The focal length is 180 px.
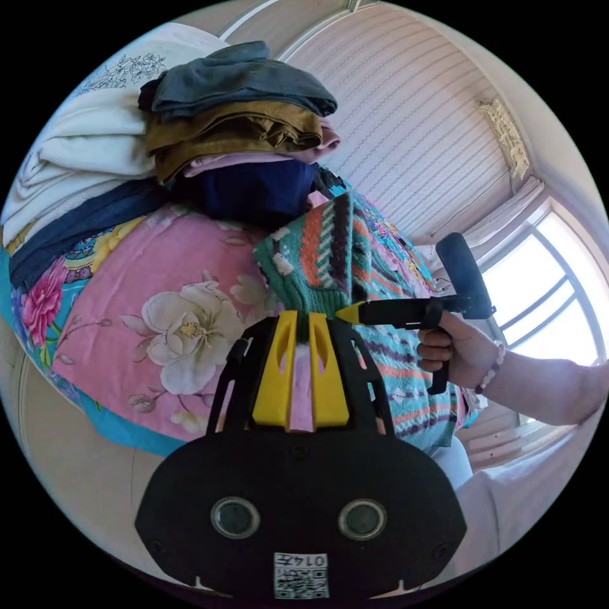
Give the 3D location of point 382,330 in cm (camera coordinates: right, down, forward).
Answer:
(18.6, 4.8, 41.5)

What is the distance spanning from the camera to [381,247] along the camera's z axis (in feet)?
2.921

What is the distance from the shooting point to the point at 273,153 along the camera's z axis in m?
0.225

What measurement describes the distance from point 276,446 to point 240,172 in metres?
0.335

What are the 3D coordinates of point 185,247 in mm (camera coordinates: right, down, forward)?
(-188, -98, 231)

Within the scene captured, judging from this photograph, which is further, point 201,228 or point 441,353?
point 201,228

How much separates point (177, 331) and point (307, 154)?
356mm

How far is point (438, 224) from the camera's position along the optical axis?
6.233 feet

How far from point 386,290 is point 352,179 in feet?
6.099

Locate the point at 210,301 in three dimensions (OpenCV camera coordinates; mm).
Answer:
(-130, -14, 223)

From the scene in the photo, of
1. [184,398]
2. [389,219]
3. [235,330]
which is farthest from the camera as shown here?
[389,219]

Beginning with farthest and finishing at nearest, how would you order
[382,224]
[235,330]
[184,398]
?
1. [382,224]
2. [235,330]
3. [184,398]

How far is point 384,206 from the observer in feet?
6.251

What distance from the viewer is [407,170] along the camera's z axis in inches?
59.12

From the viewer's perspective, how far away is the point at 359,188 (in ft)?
5.833

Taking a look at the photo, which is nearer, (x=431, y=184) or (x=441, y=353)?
(x=441, y=353)

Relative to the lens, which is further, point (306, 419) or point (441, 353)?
point (306, 419)

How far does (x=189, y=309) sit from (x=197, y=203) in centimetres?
23.6

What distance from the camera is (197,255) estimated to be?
238 mm

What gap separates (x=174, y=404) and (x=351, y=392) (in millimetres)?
204

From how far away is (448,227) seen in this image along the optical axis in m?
1.894

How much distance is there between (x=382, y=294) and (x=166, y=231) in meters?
0.569

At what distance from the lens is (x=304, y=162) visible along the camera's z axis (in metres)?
0.274
